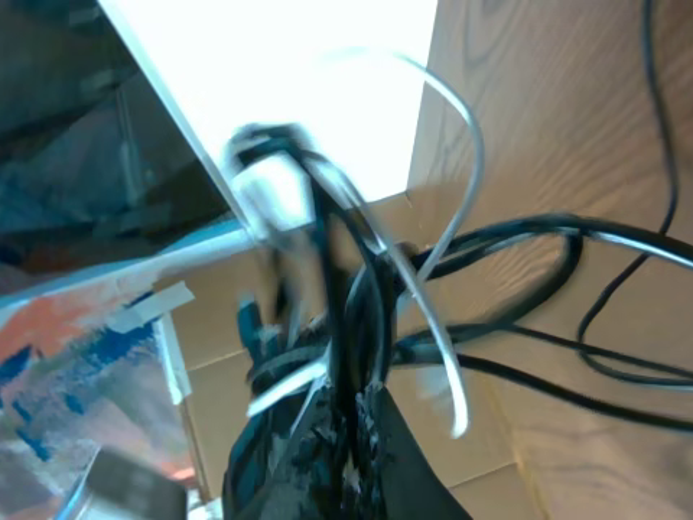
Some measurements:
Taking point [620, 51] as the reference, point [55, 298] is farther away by 71.5 cm.
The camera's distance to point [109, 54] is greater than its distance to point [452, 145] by 53.6 cm.
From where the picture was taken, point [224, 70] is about 57.8 cm away.
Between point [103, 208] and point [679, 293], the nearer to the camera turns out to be point [679, 293].
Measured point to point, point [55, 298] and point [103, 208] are 22.9 cm apart.
